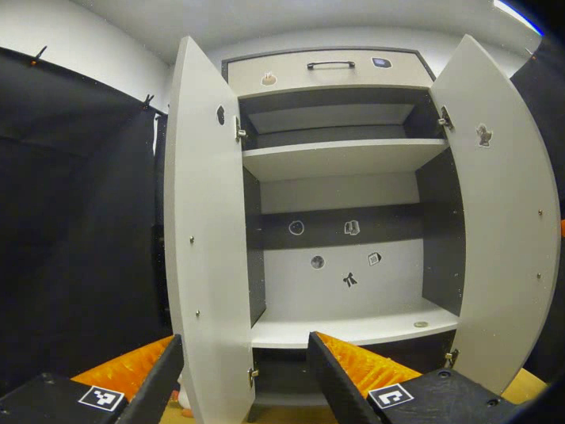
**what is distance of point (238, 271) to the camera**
40.2 cm

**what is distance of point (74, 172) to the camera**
62.7 cm

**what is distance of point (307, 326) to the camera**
52.9 cm

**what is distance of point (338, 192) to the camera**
70.7 cm

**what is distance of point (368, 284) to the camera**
66.2 cm

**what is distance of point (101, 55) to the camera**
94.7 cm

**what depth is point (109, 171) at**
78.3 cm

